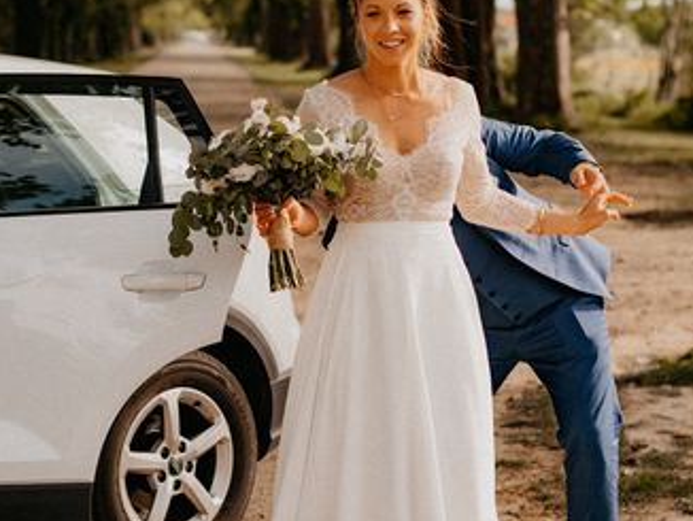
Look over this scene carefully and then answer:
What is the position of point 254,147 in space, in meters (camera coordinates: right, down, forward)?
(-0.23, -0.29, 4.27)

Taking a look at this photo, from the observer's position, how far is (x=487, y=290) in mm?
4974

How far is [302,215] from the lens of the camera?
4354mm

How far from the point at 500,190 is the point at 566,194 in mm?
12723

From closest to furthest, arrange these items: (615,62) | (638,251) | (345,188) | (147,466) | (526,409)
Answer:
(345,188), (147,466), (526,409), (638,251), (615,62)

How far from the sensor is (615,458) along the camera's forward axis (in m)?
5.05

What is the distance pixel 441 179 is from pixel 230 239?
1.15 meters

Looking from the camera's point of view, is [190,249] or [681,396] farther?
[681,396]

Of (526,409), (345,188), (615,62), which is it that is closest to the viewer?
(345,188)

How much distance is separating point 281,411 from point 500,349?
96cm

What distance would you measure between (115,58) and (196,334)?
6617 centimetres

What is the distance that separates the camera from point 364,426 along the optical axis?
14.3ft

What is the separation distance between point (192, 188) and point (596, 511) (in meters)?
1.68

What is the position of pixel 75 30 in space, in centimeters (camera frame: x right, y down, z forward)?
(-1016, -861, 6297)

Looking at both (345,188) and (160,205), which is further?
(160,205)

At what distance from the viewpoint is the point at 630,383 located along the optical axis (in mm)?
8852

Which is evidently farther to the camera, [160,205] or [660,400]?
[660,400]

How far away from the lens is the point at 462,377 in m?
4.38

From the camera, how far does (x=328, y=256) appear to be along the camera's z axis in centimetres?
459

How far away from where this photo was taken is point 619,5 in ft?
155

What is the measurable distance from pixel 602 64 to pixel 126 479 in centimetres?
3959

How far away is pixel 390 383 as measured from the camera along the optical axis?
14.2 feet

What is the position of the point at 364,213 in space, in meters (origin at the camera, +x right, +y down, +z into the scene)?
(0.05, -0.12, 4.39)
